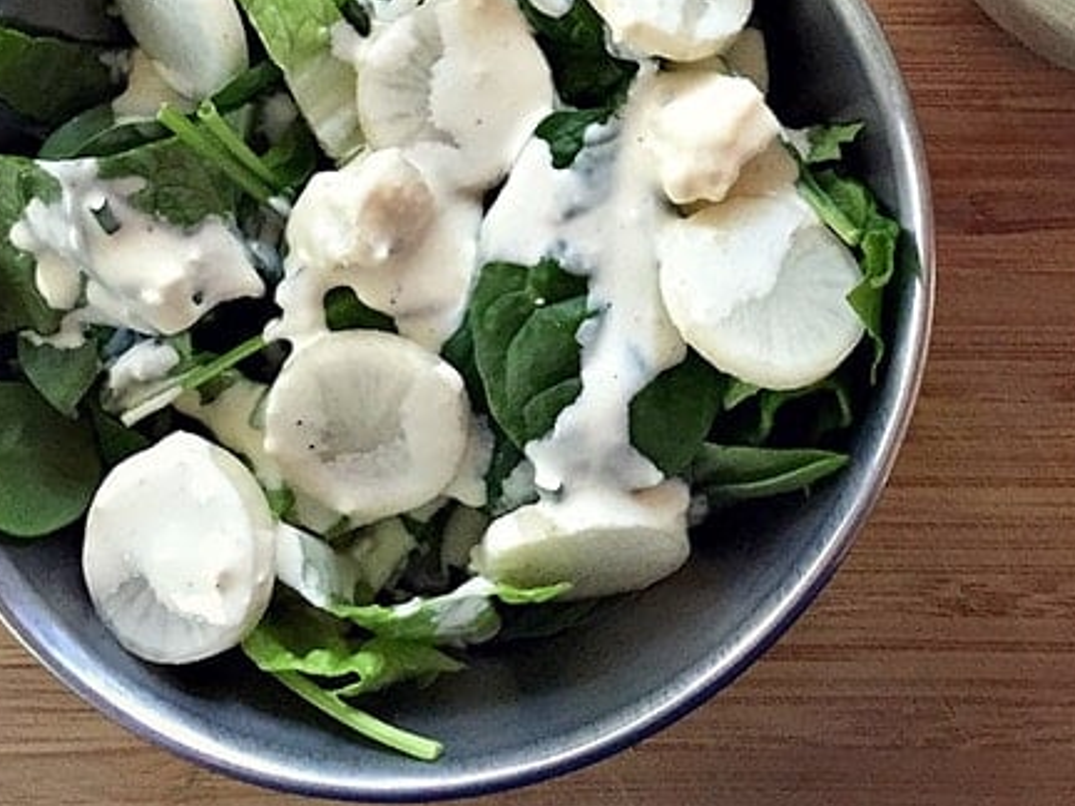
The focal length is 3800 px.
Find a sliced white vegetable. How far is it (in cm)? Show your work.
Location: (180, 551)
Opposite edges: (177, 665), (182, 429)
Size in the image = √((182 − 177)² + (665 − 429)²) = 236 px
Actual size ≈ 3.3 cm
Depth = focal length × actual size / size in the image = 3800 × 3.3 / 236 = 53.1 cm
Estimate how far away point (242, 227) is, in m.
0.547
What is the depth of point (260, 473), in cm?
53.7
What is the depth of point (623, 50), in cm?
54.8
